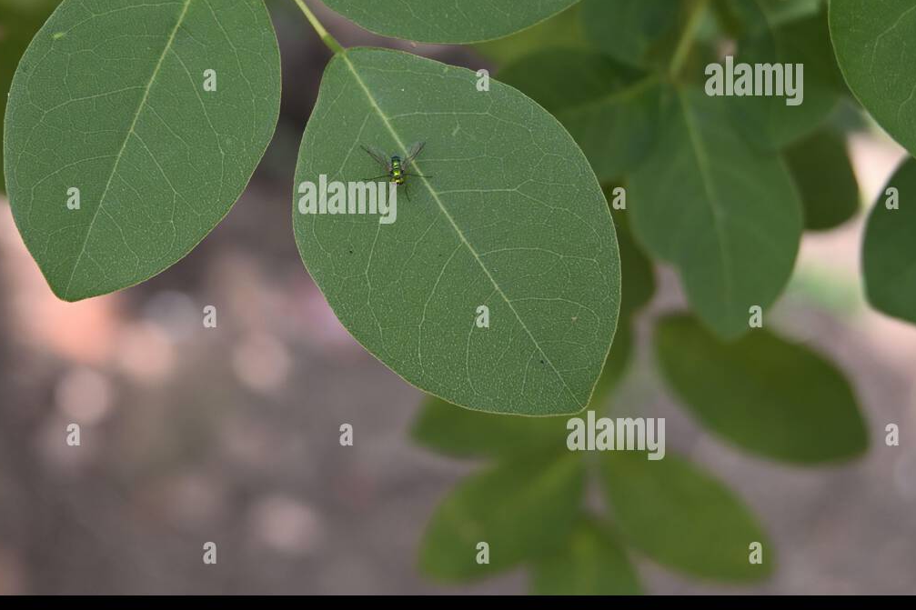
<question>How wide must the gripper open to fit around the leaf with insect on it at pixel (464, 236)?</question>
<answer>3.2 cm</answer>
<question>In the real world, how long is the leaf with insect on it at pixel (464, 236)?</question>
<answer>4.7 cm</answer>
<question>The metallic green fly at pixel (397, 165) — depth?</question>
<answer>17.1 cm</answer>
